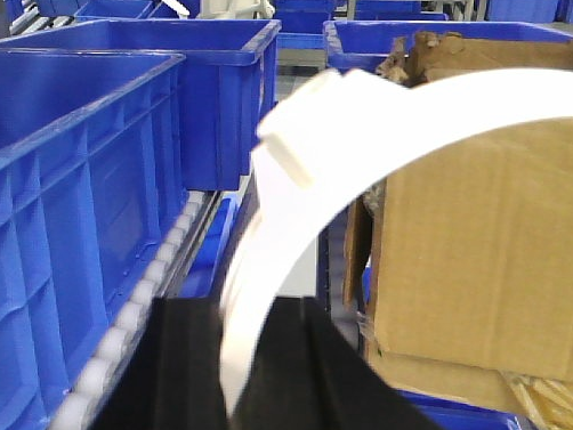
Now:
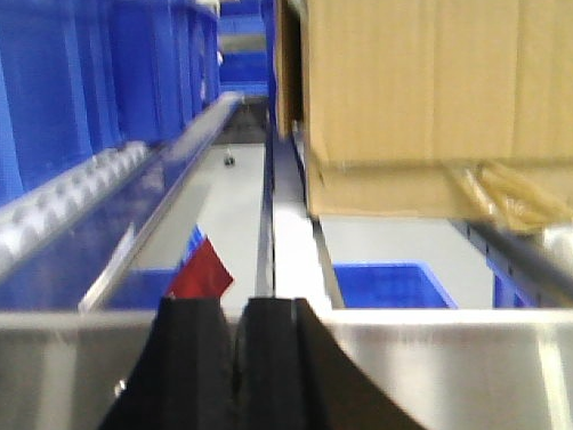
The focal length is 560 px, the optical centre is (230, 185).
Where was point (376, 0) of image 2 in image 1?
[453, 224]
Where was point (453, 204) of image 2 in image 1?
[502, 401]
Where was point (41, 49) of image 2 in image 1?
[125, 165]
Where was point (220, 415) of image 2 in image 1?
on the gripper
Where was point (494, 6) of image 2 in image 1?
[569, 247]
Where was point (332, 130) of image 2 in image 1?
[396, 326]
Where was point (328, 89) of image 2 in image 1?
[396, 292]
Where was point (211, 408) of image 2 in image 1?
on the gripper
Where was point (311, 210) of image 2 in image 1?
hidden
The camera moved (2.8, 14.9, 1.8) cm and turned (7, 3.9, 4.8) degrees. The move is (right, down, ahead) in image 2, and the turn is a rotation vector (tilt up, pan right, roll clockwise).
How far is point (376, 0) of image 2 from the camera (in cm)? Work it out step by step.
In image 1: (453, 224)
Lens distortion: small
Corrected for the turn = (453, 224) rotated by (-7, -3.9, -4.8) degrees = (418, 275)
Shift in y = 275 - 0 = 275 px
Pixels from centre = 275 - 185 = 90 px
Depth = (focal length × move down - pixels from centre × move ahead) / shift = (560 × 14.9 - 90 × 1.8) / 275 = (8344 - 162) / 275 = 8182 / 275 = 29.8 cm
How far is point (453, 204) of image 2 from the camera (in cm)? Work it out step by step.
In image 1: (502, 401)
Lens distortion: small
Corrected for the turn = (502, 401) rotated by (-7, -3.9, -4.8) degrees = (489, 452)
Shift in y = 452 - 204 = 248 px
Pixels from centre = 452 - 185 = 267 px
Depth = (focal length × move down - pixels from centre × move ahead) / shift = (560 × 14.9 - 267 × 1.8) / 248 = (8344 - 480.6) / 248 = 7863.4 / 248 = 31.7 cm
